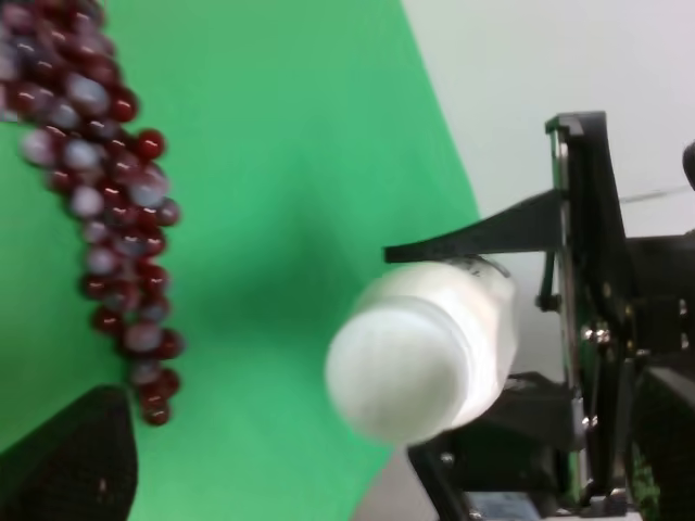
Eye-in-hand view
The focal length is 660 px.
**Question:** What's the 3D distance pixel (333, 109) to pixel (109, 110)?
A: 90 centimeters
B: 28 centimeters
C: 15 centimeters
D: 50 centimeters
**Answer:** B

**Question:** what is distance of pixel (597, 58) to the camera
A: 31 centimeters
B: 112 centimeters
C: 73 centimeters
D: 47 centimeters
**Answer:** C

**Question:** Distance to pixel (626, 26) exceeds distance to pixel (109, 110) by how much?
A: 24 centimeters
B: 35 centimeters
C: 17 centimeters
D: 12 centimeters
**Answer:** B

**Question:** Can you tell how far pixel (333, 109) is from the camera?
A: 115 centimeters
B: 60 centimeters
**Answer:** B

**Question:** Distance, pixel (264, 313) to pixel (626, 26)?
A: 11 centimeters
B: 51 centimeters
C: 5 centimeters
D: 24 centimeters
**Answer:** B

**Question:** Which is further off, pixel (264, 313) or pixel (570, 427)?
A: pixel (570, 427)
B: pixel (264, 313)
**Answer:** B

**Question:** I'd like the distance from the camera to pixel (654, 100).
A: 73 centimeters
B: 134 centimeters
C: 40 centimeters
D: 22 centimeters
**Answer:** A

